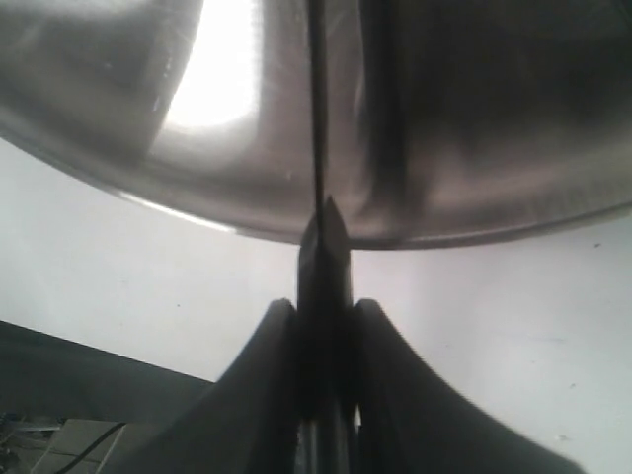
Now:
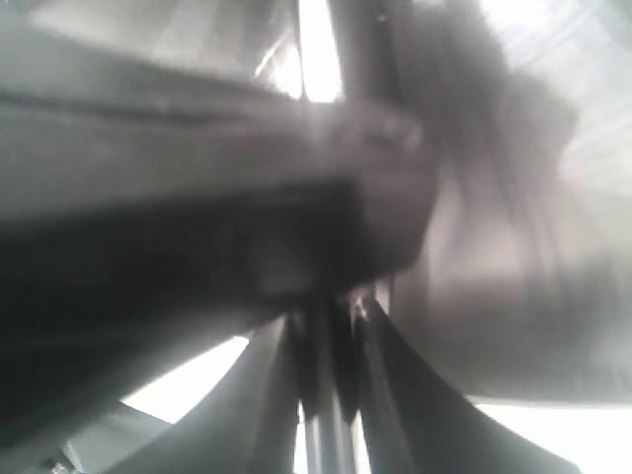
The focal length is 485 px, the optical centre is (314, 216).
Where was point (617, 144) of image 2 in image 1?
out of view
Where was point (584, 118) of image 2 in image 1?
out of view
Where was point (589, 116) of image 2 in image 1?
out of view
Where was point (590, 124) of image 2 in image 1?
out of view
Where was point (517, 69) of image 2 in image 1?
out of view
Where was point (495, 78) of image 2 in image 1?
out of view
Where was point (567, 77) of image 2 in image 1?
out of view
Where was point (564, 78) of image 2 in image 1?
out of view
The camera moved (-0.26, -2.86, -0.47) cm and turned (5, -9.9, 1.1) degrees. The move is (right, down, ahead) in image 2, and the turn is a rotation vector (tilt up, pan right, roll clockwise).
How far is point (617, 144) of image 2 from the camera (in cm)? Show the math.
Same point in image 1: out of view, so can't triangulate
Depth by eye ~ 8.3 cm
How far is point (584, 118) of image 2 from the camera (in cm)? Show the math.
Same point in image 1: out of view, so can't triangulate
Depth by eye ~ 8.3 cm
